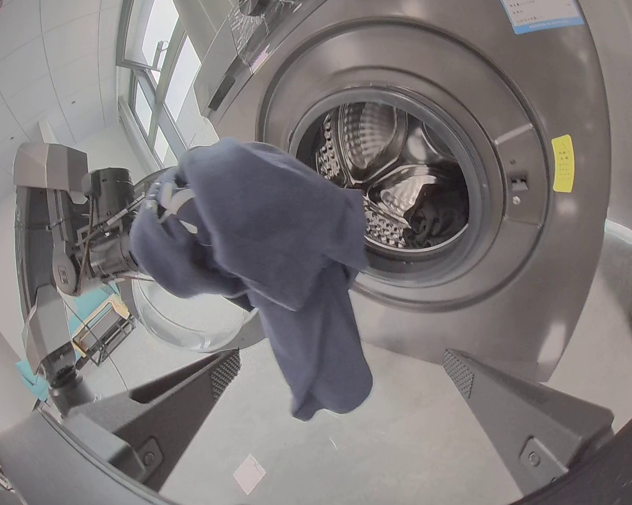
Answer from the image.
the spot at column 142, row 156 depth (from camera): 2683 millimetres.
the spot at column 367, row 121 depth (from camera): 503 millimetres.
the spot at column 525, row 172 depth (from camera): 147 millimetres.
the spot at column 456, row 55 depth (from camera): 123 millimetres.
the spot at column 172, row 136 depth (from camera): 2094 millimetres.
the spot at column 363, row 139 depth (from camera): 546 millimetres.
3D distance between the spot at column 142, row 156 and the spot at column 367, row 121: 3712 millimetres.
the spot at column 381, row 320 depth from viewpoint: 491 millimetres.
